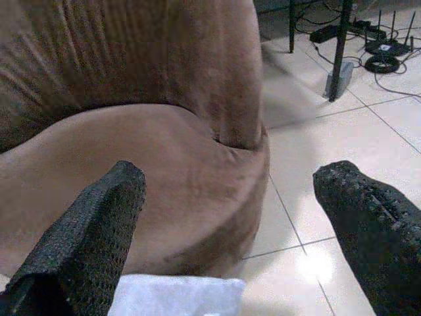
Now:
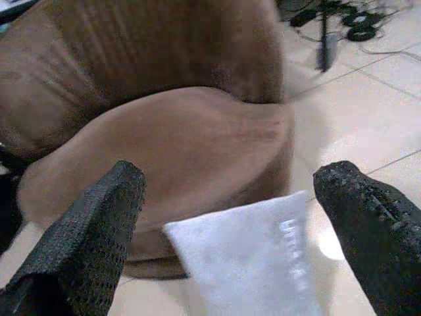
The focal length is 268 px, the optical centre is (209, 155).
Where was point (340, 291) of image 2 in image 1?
out of view
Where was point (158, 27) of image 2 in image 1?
[138, 35]
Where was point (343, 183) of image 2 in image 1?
on the gripper
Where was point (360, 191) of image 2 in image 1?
on the gripper
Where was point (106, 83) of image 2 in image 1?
[76, 84]
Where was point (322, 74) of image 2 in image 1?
[329, 103]
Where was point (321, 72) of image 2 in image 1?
[329, 100]
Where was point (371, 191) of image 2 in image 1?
on the gripper
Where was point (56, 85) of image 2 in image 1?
[17, 79]
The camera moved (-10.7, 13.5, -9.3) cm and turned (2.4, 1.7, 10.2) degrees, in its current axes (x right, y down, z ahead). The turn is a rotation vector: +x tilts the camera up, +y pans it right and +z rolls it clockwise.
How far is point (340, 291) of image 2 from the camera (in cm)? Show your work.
Match in image 1: out of view, so can't triangulate
Depth by eye: about 67.5 cm
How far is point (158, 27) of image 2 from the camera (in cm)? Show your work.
Match in image 1: (138, 35)
Lens distortion: small
Without the rotation = (138, 35) rotated by (-2.4, -1.7, -10.2) degrees = (112, 62)
Shift in x = 112 - 158 = -46 px
Pixels from centre = 112 - 209 = -97 px
Depth = (focal length * move right - pixels from centre * move ahead) / shift = (268 * (-10.7) - (-97) * (-9.3)) / (-46) = (-2867.6 - 902.1) / (-46) = -3769.7 / (-46) = 82.0 cm
